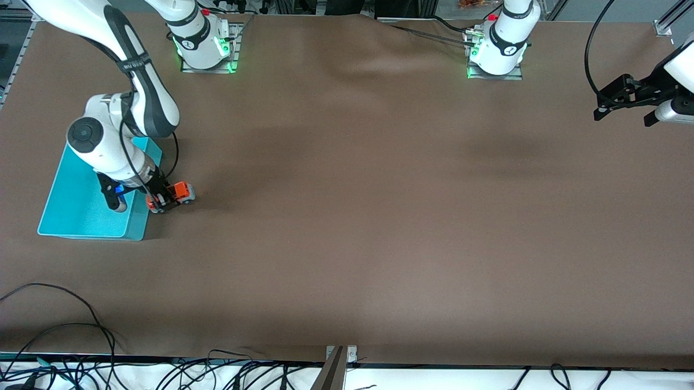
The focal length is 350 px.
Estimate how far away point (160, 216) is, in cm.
108.2
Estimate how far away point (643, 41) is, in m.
1.303
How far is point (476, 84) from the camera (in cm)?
122.7
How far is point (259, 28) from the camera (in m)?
1.312
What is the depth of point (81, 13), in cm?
62.7
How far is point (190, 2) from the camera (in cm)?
105.3
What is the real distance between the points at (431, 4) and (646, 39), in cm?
108.0
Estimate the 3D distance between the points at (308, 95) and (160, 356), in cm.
90.4
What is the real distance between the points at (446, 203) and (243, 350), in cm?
72.2
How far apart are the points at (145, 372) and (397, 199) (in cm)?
85.4
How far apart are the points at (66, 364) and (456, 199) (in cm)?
120.2
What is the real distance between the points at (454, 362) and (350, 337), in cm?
28.5
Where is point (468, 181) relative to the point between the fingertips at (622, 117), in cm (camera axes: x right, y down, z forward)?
-11.9, 9.8, 47.2
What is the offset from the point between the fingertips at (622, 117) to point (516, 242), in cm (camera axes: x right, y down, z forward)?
0.4, 28.3, 40.9
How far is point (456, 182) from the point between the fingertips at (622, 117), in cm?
50.5
